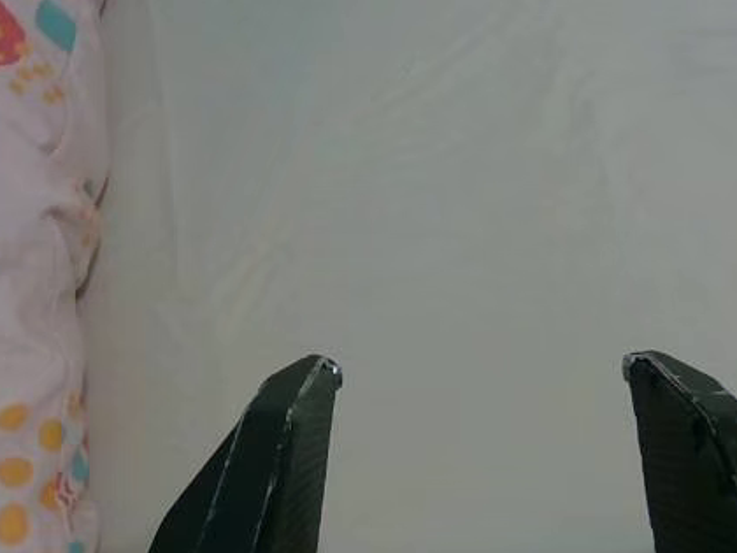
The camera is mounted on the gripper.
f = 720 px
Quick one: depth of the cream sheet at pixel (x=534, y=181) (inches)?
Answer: Maybe 18 in.
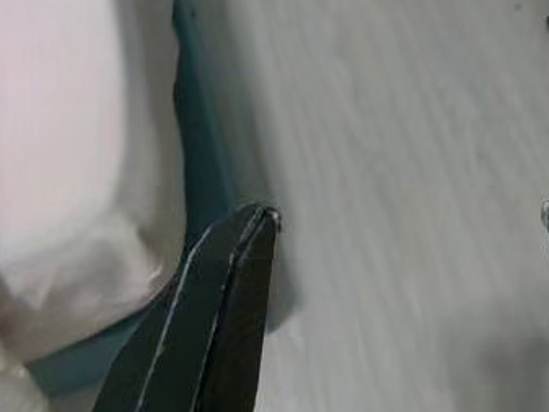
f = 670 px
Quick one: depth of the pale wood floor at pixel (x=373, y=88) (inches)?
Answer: Maybe 34 in.
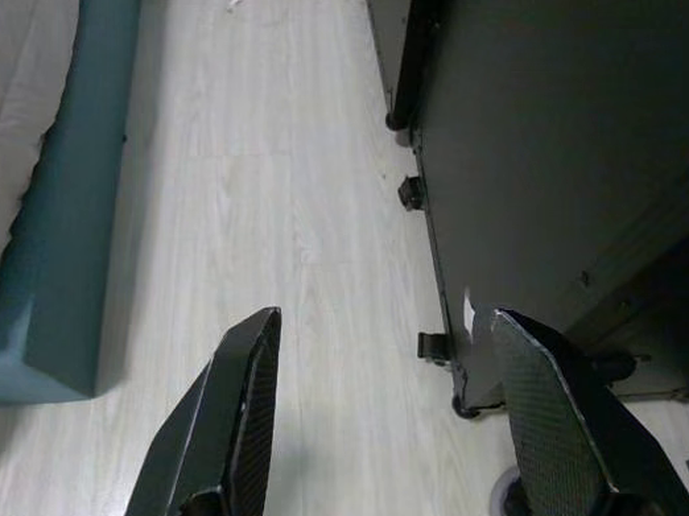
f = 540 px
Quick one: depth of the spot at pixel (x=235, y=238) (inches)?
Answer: Maybe 34 in.
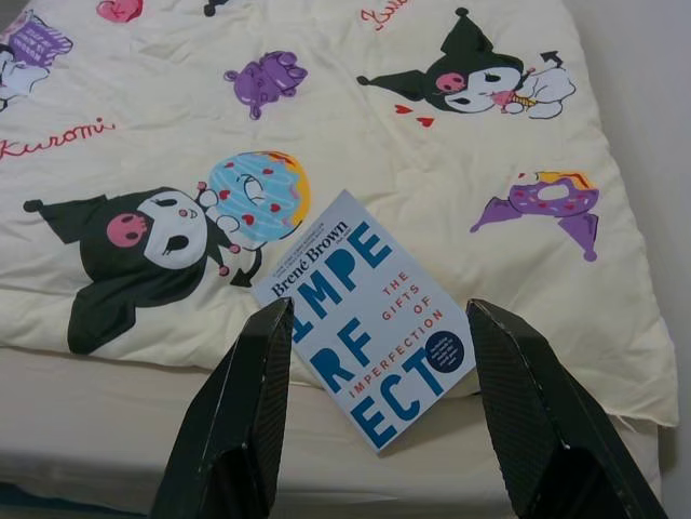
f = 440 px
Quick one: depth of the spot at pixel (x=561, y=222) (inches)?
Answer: Maybe 17 in.
